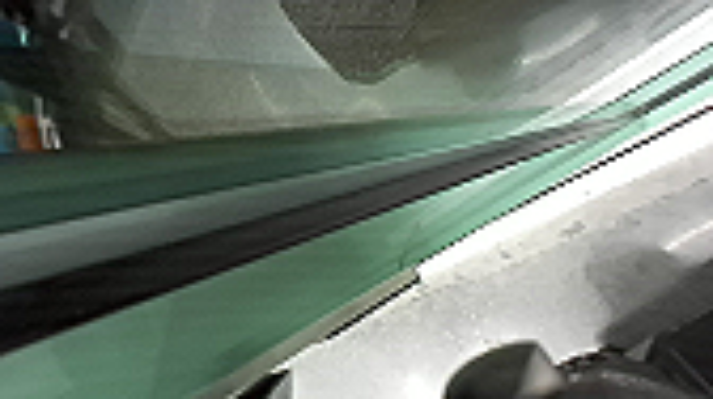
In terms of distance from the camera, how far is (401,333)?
4.722ft

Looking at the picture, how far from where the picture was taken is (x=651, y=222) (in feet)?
2.806

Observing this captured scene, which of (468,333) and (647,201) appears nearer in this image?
(647,201)

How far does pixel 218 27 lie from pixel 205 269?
0.295 ft

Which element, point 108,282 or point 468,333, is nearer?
point 108,282

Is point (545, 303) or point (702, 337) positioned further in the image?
point (545, 303)

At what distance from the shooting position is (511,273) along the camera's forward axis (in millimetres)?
1096

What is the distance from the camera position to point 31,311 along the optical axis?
0.309ft

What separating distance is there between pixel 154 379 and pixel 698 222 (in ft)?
3.344

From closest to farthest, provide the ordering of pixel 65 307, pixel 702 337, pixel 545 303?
pixel 65 307
pixel 702 337
pixel 545 303

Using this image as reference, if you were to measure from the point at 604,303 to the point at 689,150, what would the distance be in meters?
0.398

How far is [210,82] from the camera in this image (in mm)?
154

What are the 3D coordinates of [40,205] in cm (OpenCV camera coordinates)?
(-9.7, 0.2, 11.8)

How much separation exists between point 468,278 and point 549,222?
30.7 centimetres

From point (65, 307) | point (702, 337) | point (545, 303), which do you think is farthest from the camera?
point (545, 303)

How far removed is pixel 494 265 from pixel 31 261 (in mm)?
1148

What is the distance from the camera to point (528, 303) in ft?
3.539

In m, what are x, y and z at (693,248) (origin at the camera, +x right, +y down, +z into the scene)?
(0.719, 0.104, 0.814)

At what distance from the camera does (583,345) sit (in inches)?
39.31

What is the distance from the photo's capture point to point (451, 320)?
49.95 inches

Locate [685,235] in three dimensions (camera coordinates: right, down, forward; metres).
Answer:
(0.706, 0.077, 0.820)

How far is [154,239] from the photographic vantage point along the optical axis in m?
0.133

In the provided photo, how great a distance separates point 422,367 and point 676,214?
93.1 cm
